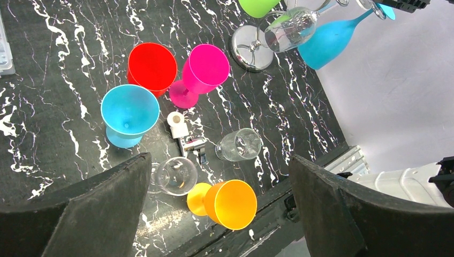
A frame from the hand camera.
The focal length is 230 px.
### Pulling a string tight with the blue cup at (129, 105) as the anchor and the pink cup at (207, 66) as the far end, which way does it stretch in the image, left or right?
right

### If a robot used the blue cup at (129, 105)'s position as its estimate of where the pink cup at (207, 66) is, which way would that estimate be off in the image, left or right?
left

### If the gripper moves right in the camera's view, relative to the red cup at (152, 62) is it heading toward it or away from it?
away from it

